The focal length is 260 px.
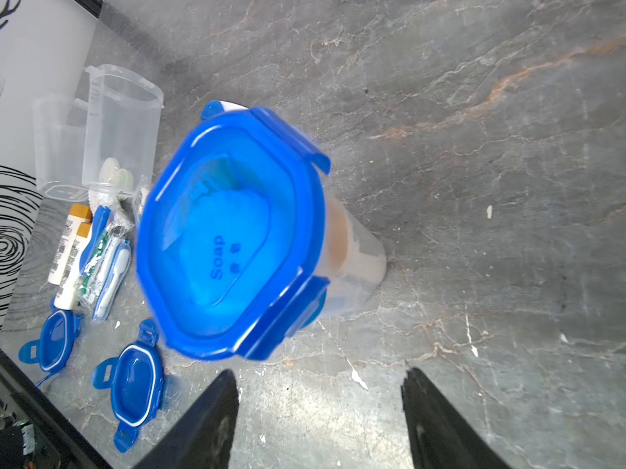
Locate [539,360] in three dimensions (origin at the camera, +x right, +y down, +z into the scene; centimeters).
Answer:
(13.8, 7.1, 15.6)

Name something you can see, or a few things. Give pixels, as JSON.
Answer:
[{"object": "upright clear container", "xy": [232, 231]}]

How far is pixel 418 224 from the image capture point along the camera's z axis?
0.203m

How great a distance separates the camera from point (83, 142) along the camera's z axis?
440 mm

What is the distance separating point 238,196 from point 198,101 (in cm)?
34.0

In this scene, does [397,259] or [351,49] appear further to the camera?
[351,49]

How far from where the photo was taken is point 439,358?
0.592 feet

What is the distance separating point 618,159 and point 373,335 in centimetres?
18.8

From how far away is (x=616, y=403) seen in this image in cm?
13.9

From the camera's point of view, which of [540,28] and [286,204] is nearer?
[286,204]

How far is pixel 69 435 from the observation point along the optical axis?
35.9 cm

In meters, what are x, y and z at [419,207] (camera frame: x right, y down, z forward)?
(0.084, -0.020, 0.204)

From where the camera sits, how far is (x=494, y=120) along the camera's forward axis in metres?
0.191

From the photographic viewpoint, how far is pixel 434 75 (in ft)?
0.716

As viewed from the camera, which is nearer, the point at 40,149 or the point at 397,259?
the point at 397,259

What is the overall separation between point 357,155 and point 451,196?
87 mm

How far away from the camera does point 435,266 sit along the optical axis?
0.192 m

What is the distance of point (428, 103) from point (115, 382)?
1.437 ft
